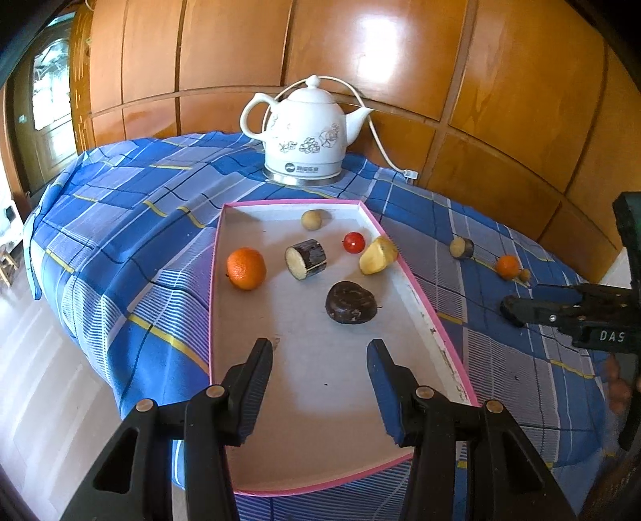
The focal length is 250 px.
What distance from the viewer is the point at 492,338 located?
0.776ft

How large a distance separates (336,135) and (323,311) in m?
0.30

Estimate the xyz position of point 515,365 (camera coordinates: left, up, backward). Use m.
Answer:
(-0.236, -0.103, -0.212)

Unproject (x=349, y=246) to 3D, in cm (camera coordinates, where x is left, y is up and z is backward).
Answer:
(-3.5, 3.8, -28.1)

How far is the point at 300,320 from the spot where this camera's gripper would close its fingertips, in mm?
89

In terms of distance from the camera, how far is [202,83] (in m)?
0.48

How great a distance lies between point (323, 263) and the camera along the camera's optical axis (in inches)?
9.45

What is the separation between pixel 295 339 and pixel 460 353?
0.551ft

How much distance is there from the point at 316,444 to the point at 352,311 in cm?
11.0

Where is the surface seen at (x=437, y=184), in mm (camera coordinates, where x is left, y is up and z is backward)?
(-287, 229, -515)

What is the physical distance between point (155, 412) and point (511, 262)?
453 mm

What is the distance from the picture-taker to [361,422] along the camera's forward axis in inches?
6.32

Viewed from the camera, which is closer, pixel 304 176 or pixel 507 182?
pixel 304 176

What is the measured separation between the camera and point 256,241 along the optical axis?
0.28 m

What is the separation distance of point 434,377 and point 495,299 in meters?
0.19

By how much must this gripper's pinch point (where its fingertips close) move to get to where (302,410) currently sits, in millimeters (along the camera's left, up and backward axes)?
(11, -61, -32)

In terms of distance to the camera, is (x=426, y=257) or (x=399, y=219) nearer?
(x=426, y=257)

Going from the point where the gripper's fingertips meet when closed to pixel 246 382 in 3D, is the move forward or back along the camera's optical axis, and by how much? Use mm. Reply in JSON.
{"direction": "back", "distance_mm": 49}

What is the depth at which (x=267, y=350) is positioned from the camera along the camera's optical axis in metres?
0.11

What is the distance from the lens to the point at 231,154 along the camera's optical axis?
17.69 inches

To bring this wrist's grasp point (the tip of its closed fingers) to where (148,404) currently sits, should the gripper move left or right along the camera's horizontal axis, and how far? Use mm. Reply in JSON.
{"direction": "left", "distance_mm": 59}

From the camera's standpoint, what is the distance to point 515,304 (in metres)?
0.26

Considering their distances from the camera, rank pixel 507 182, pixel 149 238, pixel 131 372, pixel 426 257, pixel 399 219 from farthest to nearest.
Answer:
pixel 507 182 → pixel 399 219 → pixel 426 257 → pixel 149 238 → pixel 131 372

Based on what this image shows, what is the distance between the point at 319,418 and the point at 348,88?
59.6 cm

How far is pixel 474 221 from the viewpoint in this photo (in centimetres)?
44.1

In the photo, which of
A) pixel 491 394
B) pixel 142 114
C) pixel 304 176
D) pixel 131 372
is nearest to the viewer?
pixel 131 372

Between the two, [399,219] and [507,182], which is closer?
[399,219]
